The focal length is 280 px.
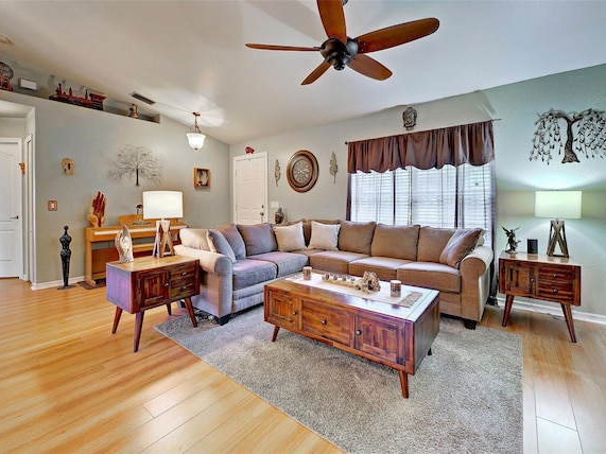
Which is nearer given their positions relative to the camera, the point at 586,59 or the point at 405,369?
the point at 405,369

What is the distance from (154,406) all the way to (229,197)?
17.1 feet

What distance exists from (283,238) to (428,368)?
2608 millimetres

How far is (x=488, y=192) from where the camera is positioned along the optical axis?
131 inches

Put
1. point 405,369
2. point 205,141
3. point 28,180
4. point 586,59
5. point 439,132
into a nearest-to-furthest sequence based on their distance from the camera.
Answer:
point 405,369, point 586,59, point 439,132, point 28,180, point 205,141

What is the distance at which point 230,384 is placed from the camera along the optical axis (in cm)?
192

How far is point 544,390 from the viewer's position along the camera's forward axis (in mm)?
1776

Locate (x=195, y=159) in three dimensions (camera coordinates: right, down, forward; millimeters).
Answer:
(-2216, -1400, 5924)

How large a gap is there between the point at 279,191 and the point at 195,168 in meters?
1.90

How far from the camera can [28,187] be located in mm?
4472

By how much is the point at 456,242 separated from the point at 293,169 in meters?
3.12

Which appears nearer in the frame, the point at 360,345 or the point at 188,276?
the point at 360,345

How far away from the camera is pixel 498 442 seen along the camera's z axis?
1.39 m

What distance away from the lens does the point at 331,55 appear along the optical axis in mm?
1921

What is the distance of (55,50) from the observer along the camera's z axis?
3.76 m

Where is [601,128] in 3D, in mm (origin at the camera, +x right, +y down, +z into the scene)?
(2983, -979, 2704)

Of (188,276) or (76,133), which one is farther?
(76,133)

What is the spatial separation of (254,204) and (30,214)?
349 centimetres

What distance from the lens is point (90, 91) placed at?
4.79 meters

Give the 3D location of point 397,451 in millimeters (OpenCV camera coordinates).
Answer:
(463, 1094, 1353)

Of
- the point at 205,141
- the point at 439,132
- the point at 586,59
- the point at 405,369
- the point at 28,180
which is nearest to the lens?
the point at 405,369

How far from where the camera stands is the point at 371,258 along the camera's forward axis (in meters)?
3.61

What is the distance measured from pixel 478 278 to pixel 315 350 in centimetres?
168
